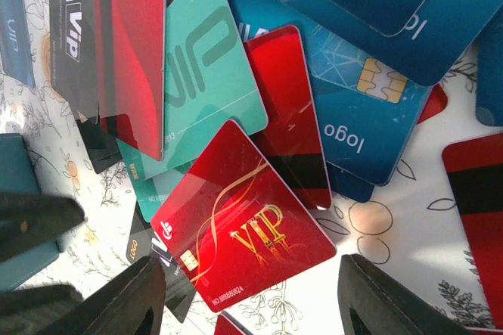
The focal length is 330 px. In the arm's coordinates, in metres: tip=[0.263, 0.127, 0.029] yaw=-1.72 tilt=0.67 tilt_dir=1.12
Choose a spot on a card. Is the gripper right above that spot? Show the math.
Card: at (244, 222)
Where the gripper would land: (287, 246)
Error right in the image ≈ -0.018 m
Error up in the image ≈ 0.003 m
Image right, in the arm's axes = (cos(yaw), sin(yaw)) = (cos(-1.72), sin(-1.72)) = (-0.149, -0.989)
Image up, in the arm's axes = (-sin(yaw), cos(yaw)) = (0.989, -0.149)
Move = error right · image right + error up · image up = -0.018 · (-0.149, -0.989) + 0.003 · (0.989, -0.149) = (0.006, 0.017) m
Goal = tip + move = (0.263, 0.127) + (0.006, 0.017) = (0.269, 0.144) m
Length of the move = √(0.006² + 0.017²) = 0.018 m
Lined up (within 0.02 m)? 0.018 < 0.02, so yes
